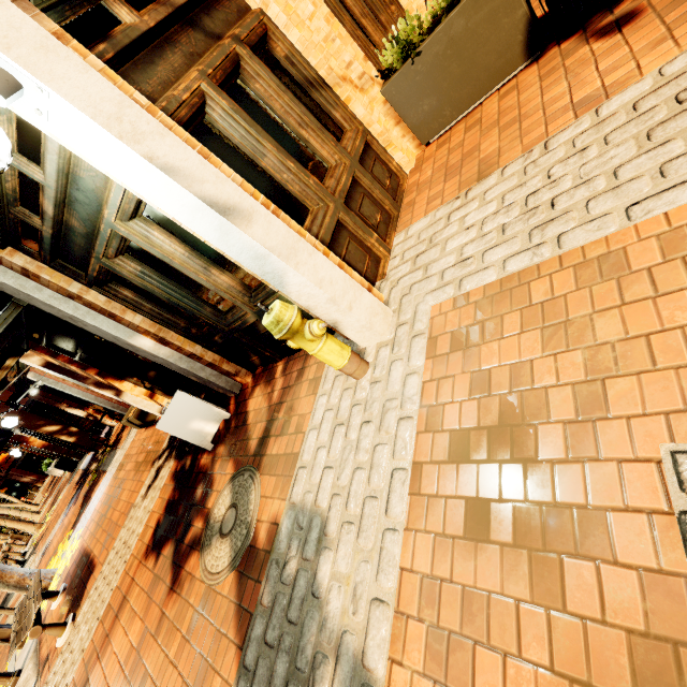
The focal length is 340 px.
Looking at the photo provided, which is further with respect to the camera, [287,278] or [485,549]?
[287,278]

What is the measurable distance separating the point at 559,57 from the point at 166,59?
345 cm

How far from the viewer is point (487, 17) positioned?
10.7 feet

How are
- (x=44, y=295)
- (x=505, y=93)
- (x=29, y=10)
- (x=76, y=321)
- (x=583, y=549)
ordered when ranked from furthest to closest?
1. (x=76, y=321)
2. (x=44, y=295)
3. (x=505, y=93)
4. (x=29, y=10)
5. (x=583, y=549)

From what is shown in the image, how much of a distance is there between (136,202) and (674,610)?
3718 mm

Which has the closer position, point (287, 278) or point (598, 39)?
point (287, 278)

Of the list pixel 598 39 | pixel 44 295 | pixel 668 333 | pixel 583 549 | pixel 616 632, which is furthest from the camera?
pixel 44 295

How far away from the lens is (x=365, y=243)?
12.0 ft

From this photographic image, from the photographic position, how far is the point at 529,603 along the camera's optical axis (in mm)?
1374

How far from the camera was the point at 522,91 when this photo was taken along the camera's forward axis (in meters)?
3.38

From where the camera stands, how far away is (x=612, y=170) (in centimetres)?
208

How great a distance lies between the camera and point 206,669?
2605 millimetres

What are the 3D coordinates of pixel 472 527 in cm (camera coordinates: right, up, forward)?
(63, -90, 167)

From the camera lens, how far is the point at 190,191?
6.81 feet

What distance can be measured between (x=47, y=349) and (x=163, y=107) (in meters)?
6.36

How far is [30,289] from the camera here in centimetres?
384

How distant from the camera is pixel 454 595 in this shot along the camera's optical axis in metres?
1.58

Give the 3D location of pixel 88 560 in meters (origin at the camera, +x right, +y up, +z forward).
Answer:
(-4.99, -4.26, 6.73)

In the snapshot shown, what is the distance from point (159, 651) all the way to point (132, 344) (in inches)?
128

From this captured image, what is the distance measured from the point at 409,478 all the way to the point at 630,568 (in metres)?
1.05

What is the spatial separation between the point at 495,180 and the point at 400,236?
1.05 metres

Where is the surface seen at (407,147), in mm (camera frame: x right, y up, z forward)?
(830, 2546, 4465)

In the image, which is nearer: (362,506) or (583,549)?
(583,549)
